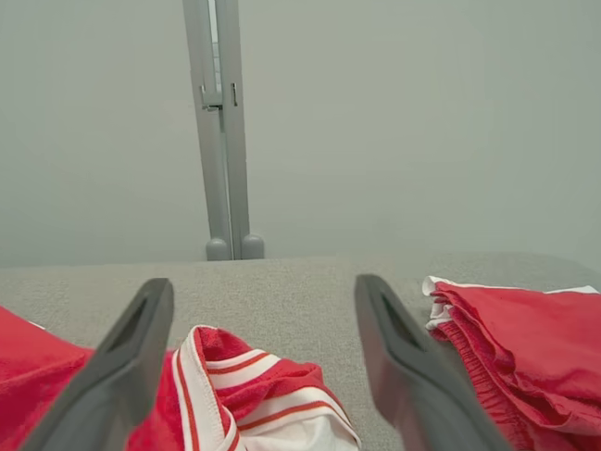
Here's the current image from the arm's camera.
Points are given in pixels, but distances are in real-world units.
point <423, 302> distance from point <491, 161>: 17.0in
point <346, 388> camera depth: 12.4in
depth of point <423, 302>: 16.4in
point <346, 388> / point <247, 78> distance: 19.7in
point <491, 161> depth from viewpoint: 30.1in
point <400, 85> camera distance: 27.6in
